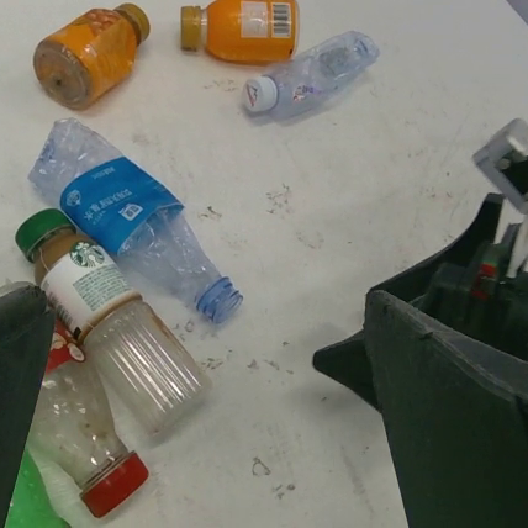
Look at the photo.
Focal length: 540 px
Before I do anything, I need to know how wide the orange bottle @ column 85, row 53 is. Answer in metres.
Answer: approx. 0.061 metres
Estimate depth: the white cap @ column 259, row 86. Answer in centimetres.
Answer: approx. 49.7 centimetres
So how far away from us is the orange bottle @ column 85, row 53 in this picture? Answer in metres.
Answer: approx. 0.438 metres
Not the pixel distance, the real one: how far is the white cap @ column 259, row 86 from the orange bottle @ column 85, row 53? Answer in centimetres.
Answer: approx. 15.9 centimetres
